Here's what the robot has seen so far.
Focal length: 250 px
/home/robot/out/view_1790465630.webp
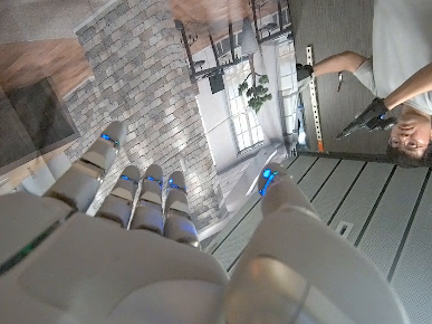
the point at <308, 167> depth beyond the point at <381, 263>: 0.86 metres
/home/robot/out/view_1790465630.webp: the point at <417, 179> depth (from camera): 2.06 metres
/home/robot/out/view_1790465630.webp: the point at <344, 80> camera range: 2.23 metres
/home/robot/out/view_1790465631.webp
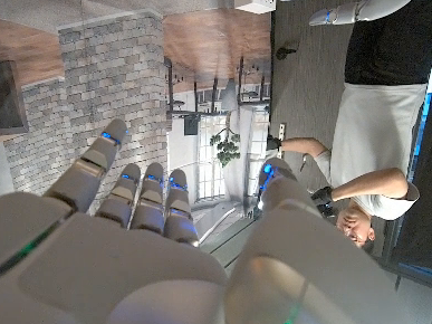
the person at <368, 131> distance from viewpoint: 1.13 metres
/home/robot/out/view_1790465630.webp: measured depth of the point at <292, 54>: 1.11 metres
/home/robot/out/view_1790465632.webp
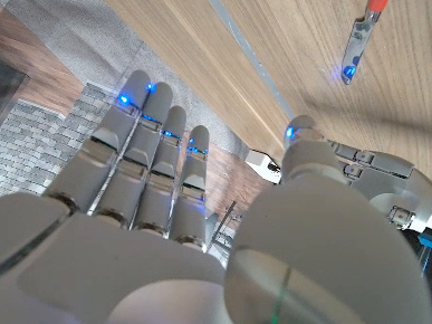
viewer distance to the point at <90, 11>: 0.49 metres
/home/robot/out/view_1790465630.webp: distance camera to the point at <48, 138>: 0.47 metres
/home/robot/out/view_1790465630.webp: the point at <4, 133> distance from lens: 0.43 metres
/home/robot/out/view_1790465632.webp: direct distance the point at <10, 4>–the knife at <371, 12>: 0.54 metres
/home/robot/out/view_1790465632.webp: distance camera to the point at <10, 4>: 0.40 metres
